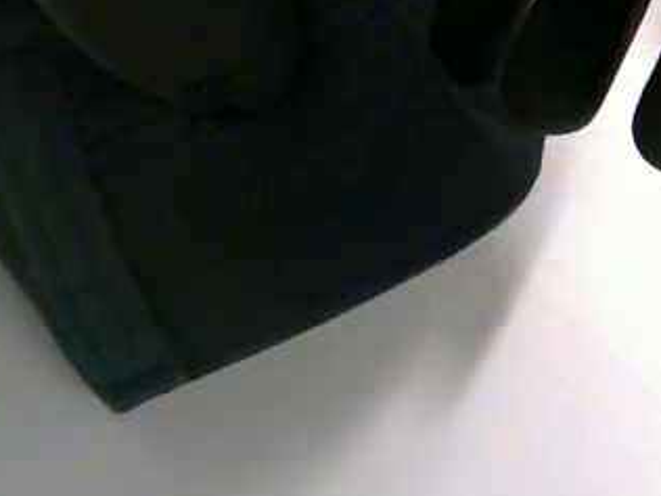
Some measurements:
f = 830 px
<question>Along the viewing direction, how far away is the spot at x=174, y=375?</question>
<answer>14.4 cm.</answer>
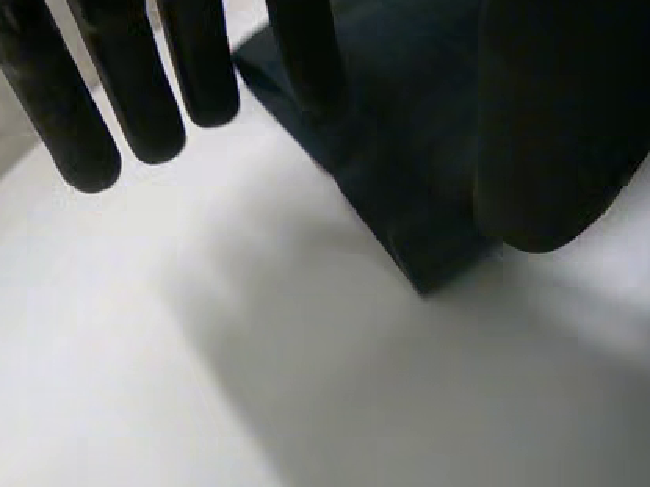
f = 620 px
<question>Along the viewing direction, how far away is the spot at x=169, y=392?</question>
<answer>20.7 cm.</answer>
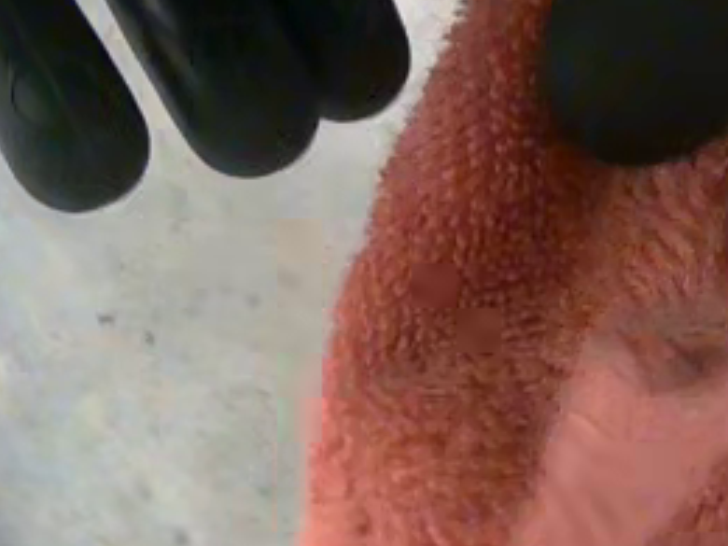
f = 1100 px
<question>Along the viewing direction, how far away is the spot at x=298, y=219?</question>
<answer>63.5 cm.</answer>
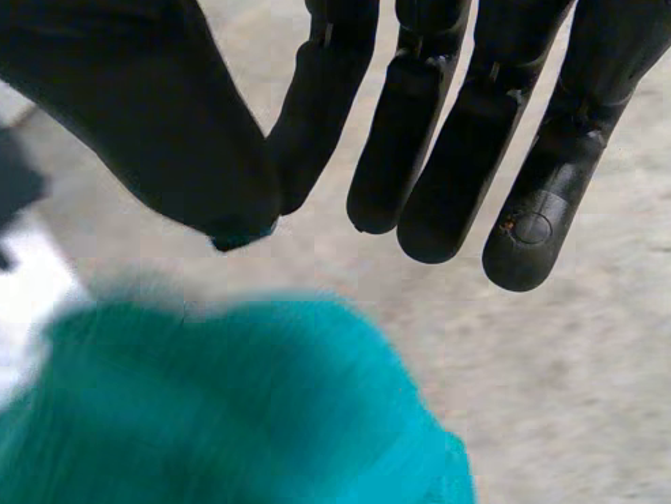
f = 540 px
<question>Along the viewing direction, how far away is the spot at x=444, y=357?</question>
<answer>59.4 cm.</answer>
